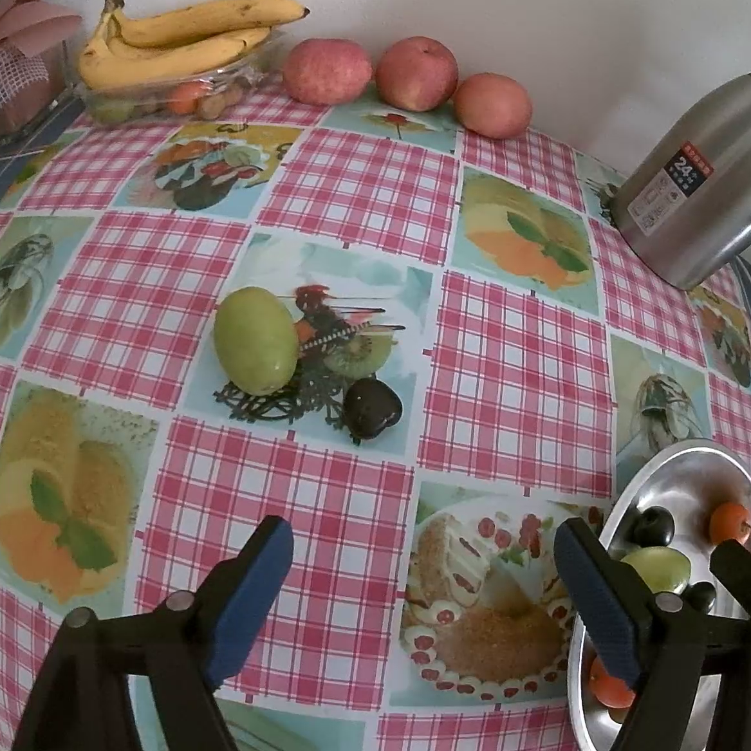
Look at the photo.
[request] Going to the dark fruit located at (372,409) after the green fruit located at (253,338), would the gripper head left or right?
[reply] right
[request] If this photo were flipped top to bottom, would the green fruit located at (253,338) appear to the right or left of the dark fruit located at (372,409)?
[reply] left
